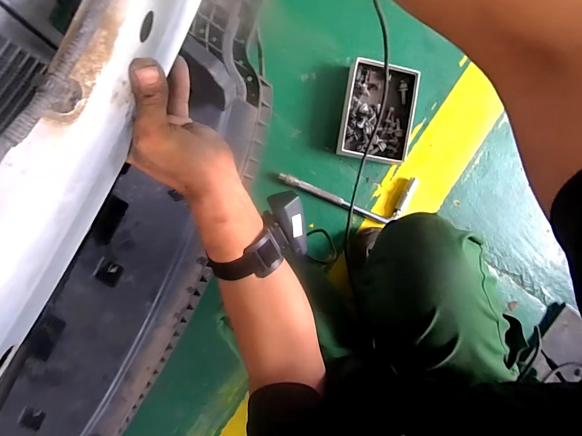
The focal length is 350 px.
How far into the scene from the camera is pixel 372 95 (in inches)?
29.53

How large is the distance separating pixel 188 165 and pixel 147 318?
33.0 cm

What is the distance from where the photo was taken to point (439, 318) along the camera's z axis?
0.37m

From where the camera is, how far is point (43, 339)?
527 millimetres

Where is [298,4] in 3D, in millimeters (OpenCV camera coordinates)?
(15, -433, 715)

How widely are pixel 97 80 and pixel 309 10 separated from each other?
25.42 inches

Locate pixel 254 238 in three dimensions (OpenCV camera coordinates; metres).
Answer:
(-0.035, 0.020, 0.337)

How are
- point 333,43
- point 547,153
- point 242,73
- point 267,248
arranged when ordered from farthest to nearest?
1. point 333,43
2. point 242,73
3. point 267,248
4. point 547,153

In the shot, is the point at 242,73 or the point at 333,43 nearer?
the point at 242,73

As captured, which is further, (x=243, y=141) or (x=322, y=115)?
(x=322, y=115)

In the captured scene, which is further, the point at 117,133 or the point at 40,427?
the point at 40,427

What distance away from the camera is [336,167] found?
76.0 cm

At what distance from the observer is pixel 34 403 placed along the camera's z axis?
0.53 m

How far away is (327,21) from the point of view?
74.4 cm

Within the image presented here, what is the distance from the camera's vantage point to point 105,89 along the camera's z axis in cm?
21.2

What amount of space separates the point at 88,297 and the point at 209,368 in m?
0.33

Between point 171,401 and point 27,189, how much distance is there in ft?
2.12

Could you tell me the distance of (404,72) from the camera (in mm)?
742

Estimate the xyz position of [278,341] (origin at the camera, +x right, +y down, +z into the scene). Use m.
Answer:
(-0.013, 0.124, 0.353)

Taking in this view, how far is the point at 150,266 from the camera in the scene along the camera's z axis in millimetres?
499

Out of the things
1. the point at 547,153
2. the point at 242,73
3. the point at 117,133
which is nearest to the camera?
the point at 547,153

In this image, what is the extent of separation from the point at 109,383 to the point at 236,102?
0.46 meters

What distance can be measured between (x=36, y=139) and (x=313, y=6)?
682 mm
